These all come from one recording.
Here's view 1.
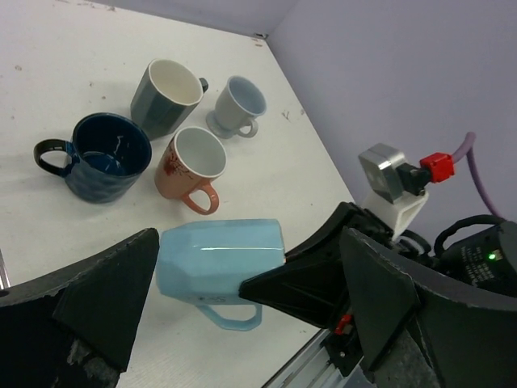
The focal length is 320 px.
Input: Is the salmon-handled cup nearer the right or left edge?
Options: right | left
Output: left
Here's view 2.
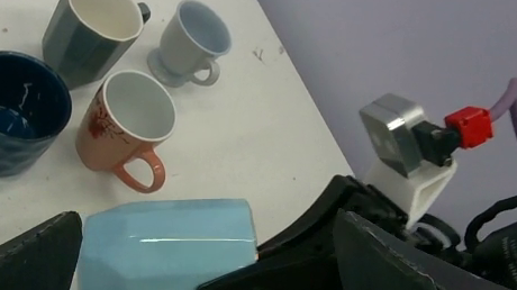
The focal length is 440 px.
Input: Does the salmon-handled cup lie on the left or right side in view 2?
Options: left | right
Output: left
